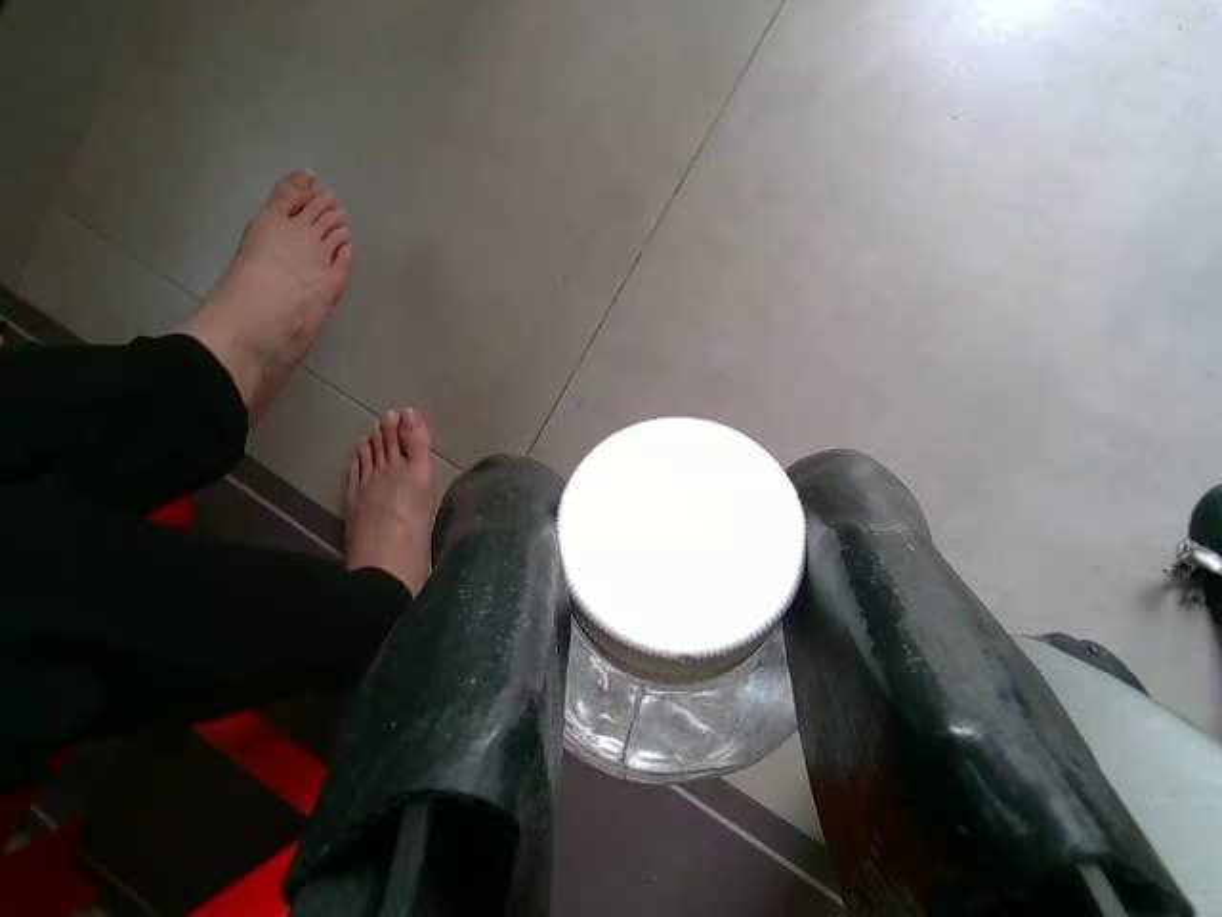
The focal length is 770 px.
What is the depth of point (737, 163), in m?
0.637
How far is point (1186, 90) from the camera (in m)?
0.565
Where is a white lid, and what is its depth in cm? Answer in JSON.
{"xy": [680, 516], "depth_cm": 8.2}
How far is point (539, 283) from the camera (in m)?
0.678
